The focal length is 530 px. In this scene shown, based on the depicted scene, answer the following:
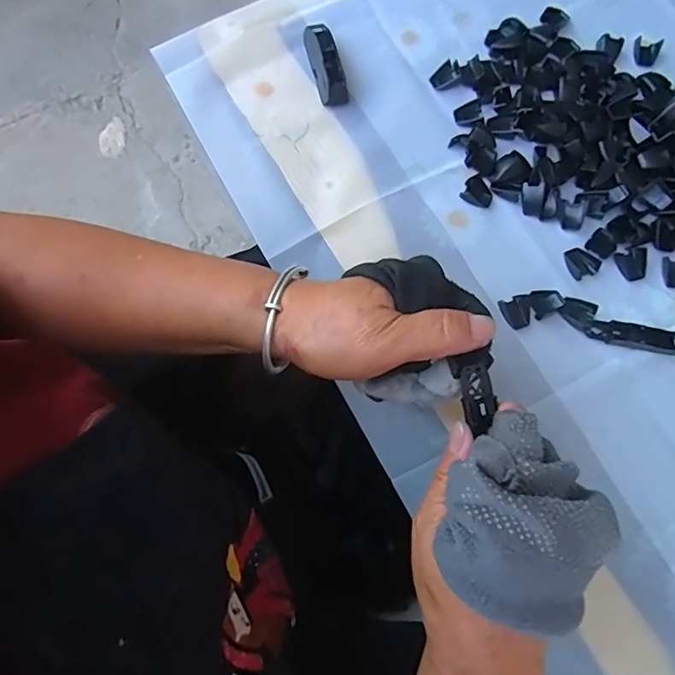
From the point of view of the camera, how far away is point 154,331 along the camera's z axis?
28.8 cm

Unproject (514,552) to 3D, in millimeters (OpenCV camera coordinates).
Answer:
(74, 89, 228)

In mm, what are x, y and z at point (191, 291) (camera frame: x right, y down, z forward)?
(-77, -24, 279)

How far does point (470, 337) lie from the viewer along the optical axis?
0.260 meters

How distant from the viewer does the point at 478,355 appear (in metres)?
0.268

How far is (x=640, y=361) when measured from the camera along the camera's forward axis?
377mm

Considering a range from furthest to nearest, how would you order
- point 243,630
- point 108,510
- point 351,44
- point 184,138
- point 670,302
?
point 184,138 → point 351,44 → point 670,302 → point 243,630 → point 108,510

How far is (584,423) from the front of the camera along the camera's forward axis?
36.5 centimetres

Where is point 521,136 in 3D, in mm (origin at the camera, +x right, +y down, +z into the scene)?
(143, -157, 416)

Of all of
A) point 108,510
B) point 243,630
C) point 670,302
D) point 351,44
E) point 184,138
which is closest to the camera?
point 108,510

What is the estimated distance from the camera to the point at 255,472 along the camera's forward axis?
0.444m

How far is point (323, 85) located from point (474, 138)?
0.413ft

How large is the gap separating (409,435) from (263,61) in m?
0.318

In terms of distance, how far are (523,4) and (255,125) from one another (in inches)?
9.84

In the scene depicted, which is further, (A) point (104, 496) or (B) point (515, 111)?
(B) point (515, 111)

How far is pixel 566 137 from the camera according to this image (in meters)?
0.408

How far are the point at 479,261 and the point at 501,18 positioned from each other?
0.221m

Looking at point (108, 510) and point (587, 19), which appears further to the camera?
point (587, 19)

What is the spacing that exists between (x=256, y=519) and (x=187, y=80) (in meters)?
0.337

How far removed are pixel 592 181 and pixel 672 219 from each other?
6.6 cm

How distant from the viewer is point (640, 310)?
0.386 metres

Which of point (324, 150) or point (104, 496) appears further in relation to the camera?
point (324, 150)

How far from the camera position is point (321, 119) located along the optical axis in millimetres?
416
